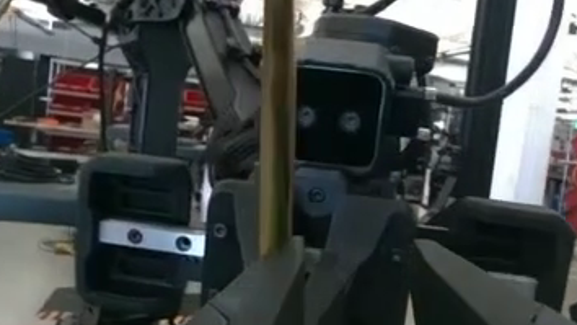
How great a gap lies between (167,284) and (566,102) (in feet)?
18.28

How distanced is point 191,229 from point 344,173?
64 millimetres

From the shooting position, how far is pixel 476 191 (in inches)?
23.20

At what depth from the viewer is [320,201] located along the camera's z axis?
0.648 ft

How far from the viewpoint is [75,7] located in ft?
3.37

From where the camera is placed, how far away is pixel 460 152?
58.6 centimetres

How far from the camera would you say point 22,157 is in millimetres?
956

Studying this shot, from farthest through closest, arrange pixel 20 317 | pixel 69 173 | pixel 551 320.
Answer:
1. pixel 20 317
2. pixel 69 173
3. pixel 551 320

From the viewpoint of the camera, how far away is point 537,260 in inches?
7.37

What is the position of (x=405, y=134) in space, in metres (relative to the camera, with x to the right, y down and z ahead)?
(0.048, -0.011, 0.216)

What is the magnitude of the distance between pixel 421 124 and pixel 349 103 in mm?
36

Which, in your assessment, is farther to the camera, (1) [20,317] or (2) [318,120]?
(1) [20,317]

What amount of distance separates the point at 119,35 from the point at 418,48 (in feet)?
1.09

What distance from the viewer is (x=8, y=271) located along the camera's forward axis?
325.9 centimetres

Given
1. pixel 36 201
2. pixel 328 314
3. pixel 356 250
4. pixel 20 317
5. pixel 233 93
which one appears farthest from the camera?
pixel 20 317

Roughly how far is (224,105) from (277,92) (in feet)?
0.88

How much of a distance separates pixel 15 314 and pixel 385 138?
293.9cm

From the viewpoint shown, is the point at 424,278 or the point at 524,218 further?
the point at 524,218

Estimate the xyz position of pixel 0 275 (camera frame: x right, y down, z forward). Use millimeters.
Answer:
(-1708, 670, 3185)

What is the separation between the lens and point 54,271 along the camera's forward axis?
335.5 centimetres

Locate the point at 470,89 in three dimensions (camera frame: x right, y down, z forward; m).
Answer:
(0.204, -0.082, 0.584)

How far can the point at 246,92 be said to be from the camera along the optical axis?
0.39 m

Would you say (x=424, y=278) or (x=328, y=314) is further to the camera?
(x=328, y=314)
